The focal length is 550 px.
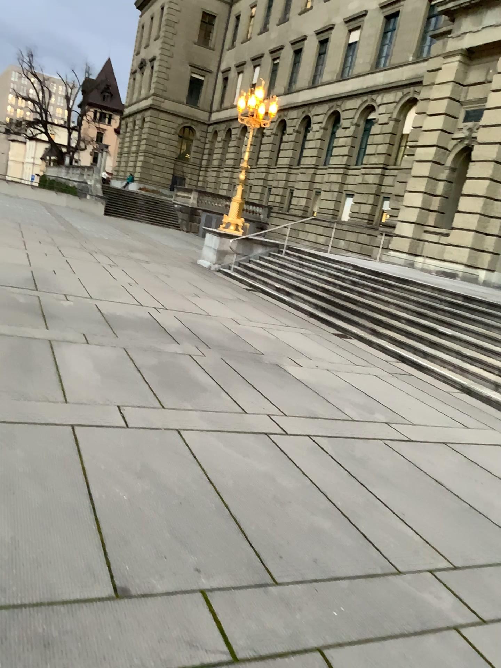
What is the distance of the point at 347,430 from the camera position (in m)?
4.93

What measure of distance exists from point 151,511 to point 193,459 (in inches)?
30.3

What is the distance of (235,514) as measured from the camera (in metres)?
3.08

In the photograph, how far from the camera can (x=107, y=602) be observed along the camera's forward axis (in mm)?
2205

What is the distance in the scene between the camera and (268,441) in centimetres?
429

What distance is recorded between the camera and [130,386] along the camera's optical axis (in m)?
4.73

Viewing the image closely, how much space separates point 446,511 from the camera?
3771 millimetres

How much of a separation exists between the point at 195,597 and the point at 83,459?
1.27m

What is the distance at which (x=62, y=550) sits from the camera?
2.45 m

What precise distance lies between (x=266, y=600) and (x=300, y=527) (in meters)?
0.71

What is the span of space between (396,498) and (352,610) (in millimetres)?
1394

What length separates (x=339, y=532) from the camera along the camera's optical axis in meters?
3.15

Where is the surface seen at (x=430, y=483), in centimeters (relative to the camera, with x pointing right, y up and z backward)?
(137, -118, -420)

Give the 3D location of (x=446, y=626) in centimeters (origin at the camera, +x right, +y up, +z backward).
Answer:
(90, -137, -253)

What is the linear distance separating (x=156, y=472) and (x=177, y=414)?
105cm

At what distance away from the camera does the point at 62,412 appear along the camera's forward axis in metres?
3.89

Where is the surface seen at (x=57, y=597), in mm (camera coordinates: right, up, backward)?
(-754, -1063, -2174)
